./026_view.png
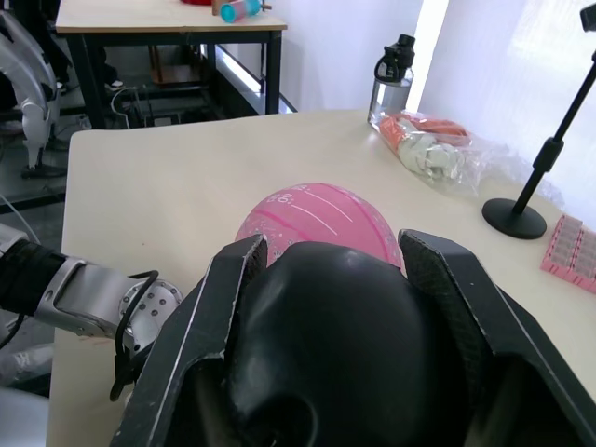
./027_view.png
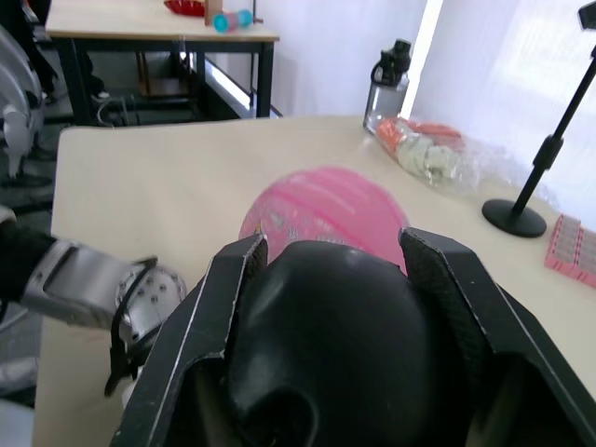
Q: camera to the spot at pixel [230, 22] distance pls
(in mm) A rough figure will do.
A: 1449
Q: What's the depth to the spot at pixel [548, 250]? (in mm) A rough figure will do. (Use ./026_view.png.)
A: 561
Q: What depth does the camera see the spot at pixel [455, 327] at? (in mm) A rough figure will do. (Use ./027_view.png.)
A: 64
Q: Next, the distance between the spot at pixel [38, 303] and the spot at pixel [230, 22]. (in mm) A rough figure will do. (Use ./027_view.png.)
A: 1459
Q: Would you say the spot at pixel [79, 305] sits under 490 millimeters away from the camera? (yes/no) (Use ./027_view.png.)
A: Yes
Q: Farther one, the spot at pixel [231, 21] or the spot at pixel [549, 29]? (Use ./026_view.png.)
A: spot at pixel [231, 21]
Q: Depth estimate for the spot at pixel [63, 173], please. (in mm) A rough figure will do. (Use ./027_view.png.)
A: 594
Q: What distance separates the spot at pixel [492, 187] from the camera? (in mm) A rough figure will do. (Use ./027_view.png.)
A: 716
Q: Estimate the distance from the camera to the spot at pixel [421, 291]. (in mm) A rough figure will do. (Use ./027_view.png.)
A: 74
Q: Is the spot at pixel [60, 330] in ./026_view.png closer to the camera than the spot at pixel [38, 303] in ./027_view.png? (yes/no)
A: No
